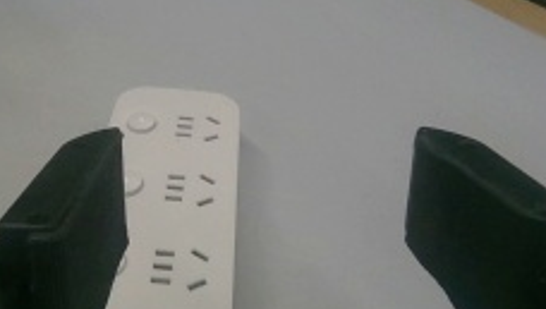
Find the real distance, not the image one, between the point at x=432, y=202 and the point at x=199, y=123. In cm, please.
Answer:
About 18.5 centimeters apart.
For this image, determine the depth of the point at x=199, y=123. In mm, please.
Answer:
The depth is 268 millimeters.
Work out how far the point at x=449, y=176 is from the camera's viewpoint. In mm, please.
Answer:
About 91 millimeters from the camera.
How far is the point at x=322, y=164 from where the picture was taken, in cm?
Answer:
I'd say 30.8 centimeters.
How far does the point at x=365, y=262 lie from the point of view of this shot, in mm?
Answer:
Looks like 263 millimeters.
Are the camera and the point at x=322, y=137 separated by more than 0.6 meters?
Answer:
No
